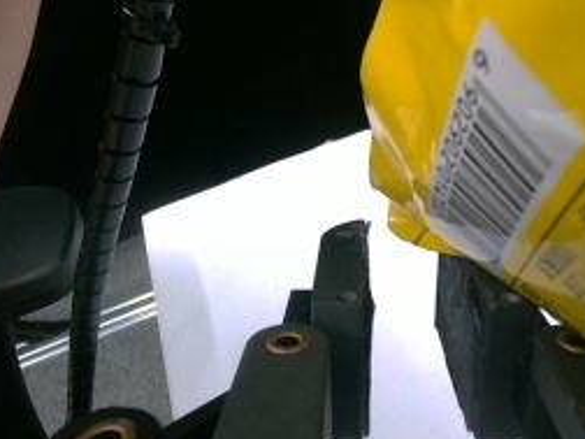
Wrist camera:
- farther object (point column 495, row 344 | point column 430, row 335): point column 430, row 335
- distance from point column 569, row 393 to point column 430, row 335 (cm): 20
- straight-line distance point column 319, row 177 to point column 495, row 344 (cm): 30
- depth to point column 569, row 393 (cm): 6
